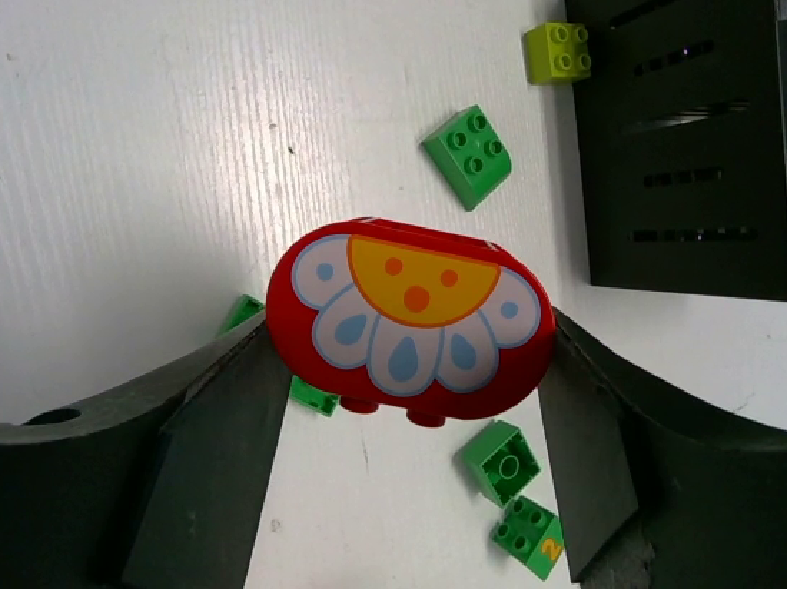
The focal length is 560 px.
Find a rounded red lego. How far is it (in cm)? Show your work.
Pixel: (419, 320)
Endpoints: (267, 292), (551, 354)
Apparent span = sqrt((551 - 267)^2 + (354 - 292)^2) = 291 px
True span: about 6.3 cm
Depth = focal length * true span / apparent span = 560 * 6.3 / 291 = 12.1 cm
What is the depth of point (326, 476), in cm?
27.9
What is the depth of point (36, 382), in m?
0.220
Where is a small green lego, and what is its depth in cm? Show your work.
Pixel: (528, 532)
Endpoints: (517, 558), (550, 511)
Apparent span = sqrt((550 - 517)^2 + (558 - 511)^2) = 57 px
True span: about 3.1 cm
Depth = focal length * true span / apparent span = 560 * 3.1 / 57 = 30.5 cm
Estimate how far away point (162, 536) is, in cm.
7.7
